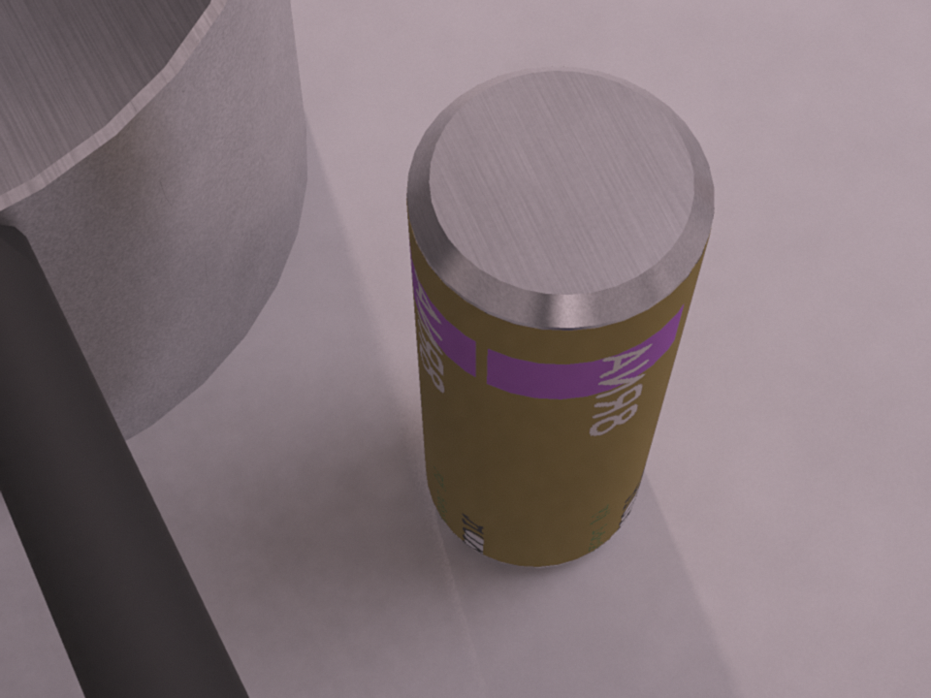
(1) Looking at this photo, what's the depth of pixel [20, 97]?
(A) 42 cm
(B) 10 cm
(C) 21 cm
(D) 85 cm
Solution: (A) 42 cm
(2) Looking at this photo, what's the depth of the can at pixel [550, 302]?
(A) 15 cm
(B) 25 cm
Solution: (B) 25 cm
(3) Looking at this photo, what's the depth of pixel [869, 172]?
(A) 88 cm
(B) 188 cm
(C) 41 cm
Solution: (C) 41 cm
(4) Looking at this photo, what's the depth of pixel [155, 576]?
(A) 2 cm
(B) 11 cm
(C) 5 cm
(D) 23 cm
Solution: (D) 23 cm
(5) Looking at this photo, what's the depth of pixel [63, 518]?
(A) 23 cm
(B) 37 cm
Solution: (A) 23 cm
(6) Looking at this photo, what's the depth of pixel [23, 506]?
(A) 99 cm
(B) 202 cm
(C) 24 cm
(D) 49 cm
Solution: (C) 24 cm
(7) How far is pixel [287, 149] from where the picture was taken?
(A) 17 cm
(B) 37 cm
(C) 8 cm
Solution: (B) 37 cm
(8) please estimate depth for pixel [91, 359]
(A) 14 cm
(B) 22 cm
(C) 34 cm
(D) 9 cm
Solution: (C) 34 cm
